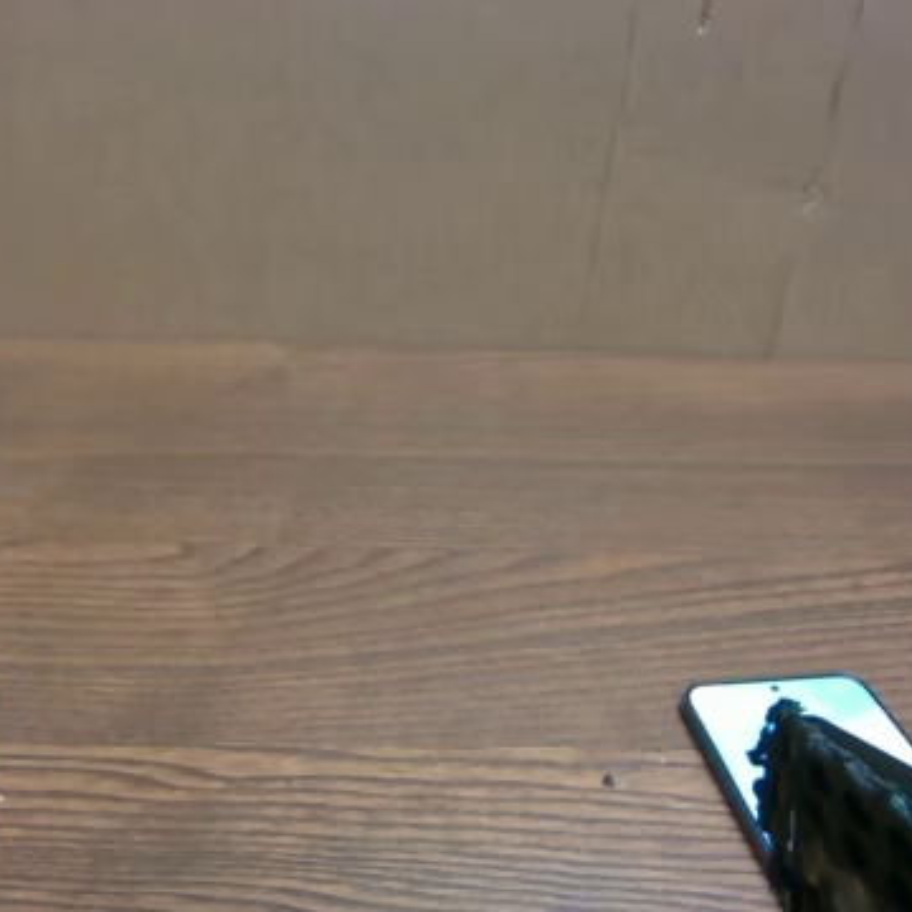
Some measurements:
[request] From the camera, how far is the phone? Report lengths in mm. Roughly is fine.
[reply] 309 millimetres.
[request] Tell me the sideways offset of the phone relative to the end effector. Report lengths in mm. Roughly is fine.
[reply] Right by 130 millimetres.
